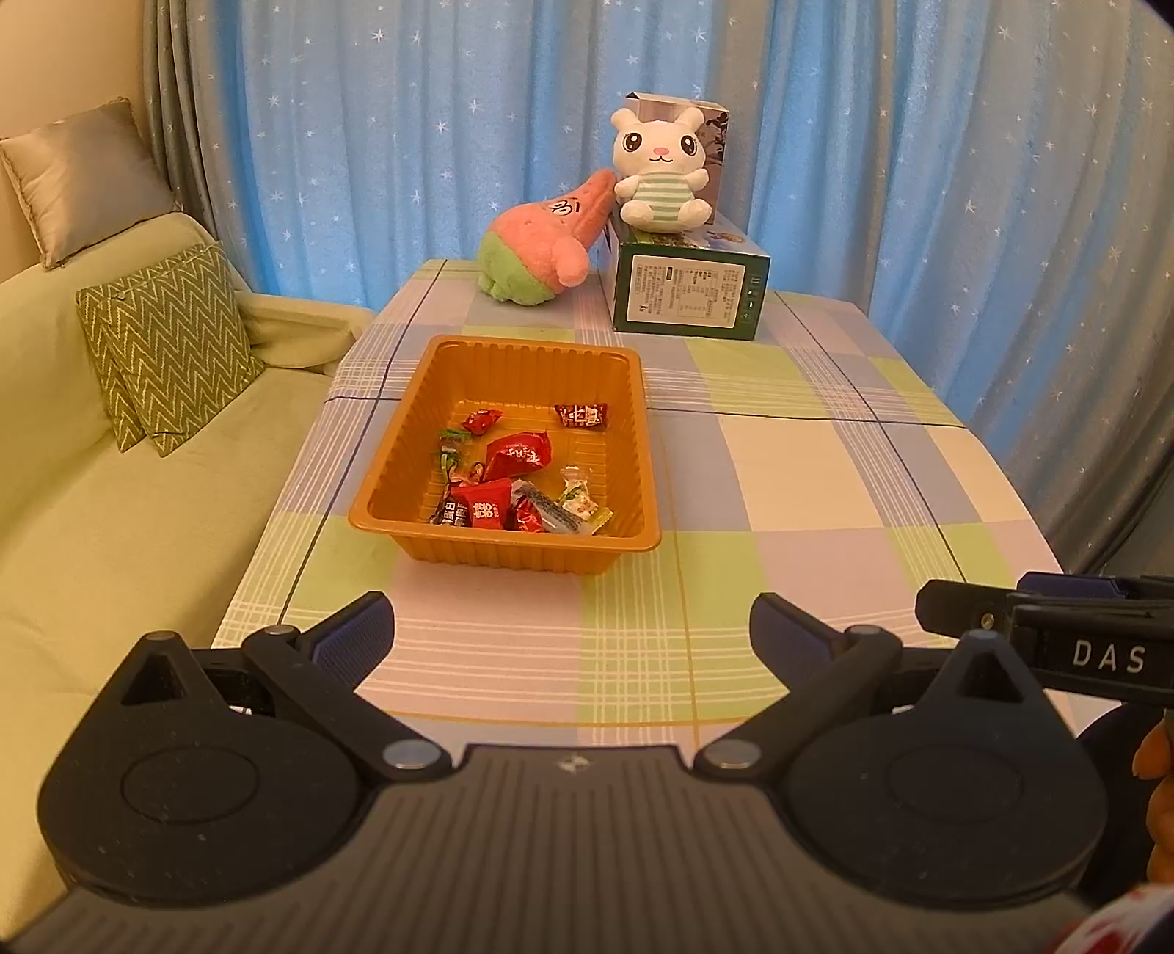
The way the white bunny plush must go, vertically in the frame, to land at the orange tray seen at (462, 376) is down.
The photo shows the white bunny plush, relative to the orange tray seen at (462, 376), on the right.
Left/right direction to push the orange tray seen at (462, 376) to the green box seen at (703, 279): right.
